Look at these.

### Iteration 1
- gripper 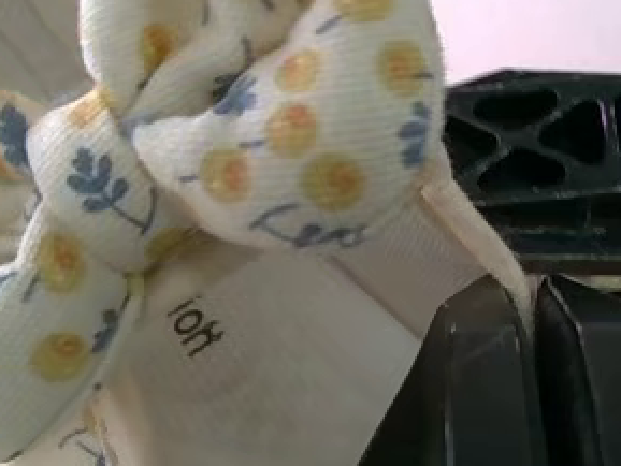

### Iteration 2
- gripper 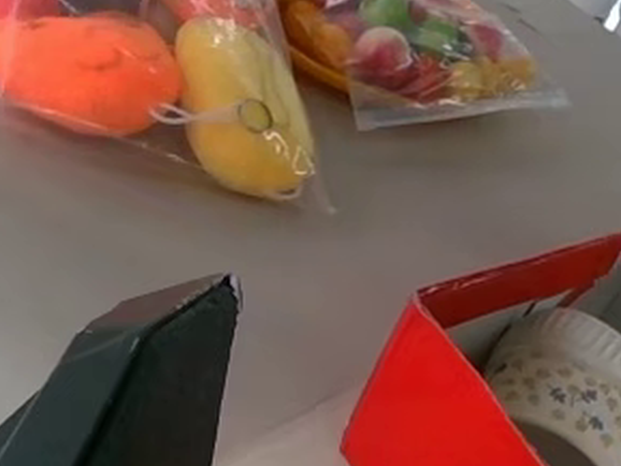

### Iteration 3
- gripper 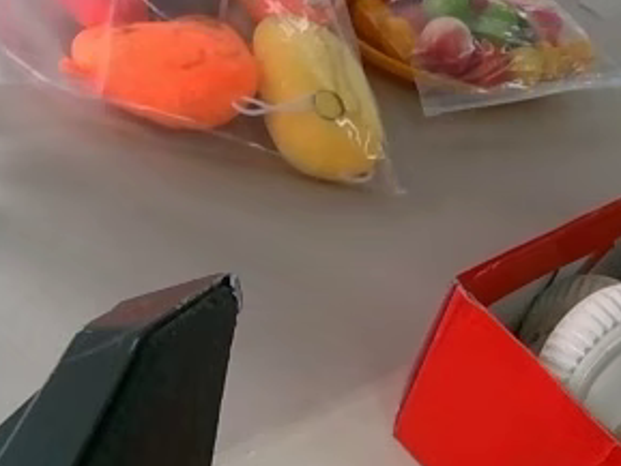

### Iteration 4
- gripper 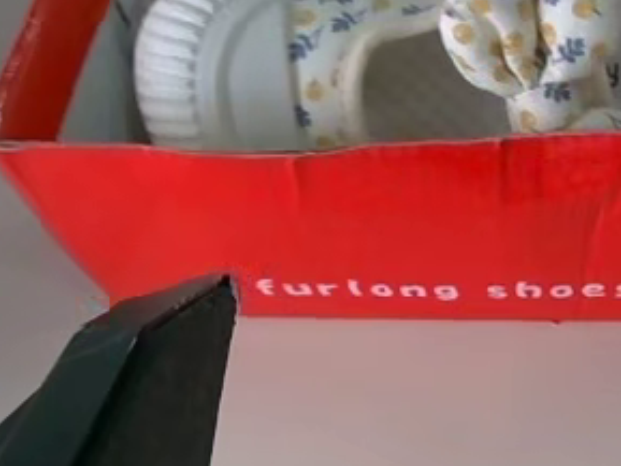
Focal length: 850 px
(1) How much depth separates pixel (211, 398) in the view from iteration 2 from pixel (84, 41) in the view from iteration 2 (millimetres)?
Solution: About 239mm.
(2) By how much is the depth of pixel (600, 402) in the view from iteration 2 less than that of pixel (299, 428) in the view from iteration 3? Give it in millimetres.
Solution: 41mm.
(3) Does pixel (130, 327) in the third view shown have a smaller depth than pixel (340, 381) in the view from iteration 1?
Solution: Yep.
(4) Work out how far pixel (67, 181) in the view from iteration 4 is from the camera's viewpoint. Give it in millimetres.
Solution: About 181mm.
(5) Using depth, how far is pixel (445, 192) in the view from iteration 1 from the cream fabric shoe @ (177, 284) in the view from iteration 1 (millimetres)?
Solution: About 31mm.
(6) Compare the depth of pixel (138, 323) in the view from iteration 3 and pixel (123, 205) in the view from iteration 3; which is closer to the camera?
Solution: Pixel (138, 323) in the view from iteration 3.
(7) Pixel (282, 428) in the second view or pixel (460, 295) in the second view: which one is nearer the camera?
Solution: Pixel (460, 295) in the second view.
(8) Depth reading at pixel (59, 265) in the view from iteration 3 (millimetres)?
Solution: About 320mm.
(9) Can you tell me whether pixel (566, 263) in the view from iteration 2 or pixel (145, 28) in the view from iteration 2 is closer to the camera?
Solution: Pixel (566, 263) in the view from iteration 2.
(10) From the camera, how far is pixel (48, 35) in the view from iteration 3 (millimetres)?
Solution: About 360mm.
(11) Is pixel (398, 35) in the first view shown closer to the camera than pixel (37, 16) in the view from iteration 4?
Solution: Yep.
